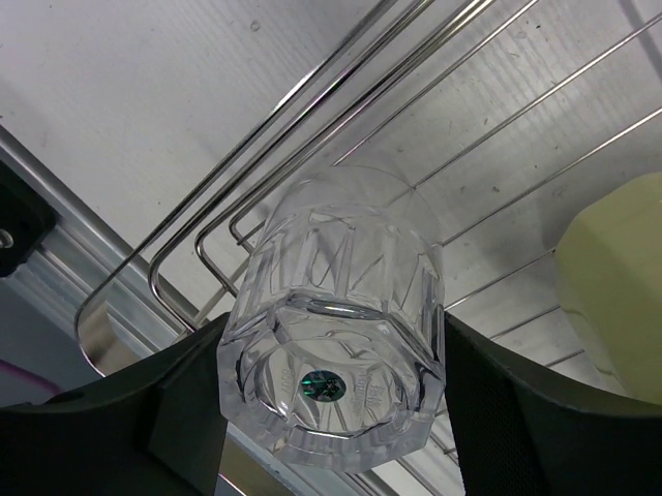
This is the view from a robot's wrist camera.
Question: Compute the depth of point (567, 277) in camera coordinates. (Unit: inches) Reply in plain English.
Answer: Estimated at 6.7 inches.

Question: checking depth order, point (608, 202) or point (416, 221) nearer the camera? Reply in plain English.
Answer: Pretty sure it's point (608, 202).

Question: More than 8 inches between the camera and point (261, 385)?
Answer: no

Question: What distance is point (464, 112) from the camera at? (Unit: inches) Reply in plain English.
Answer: It's 7.2 inches away.

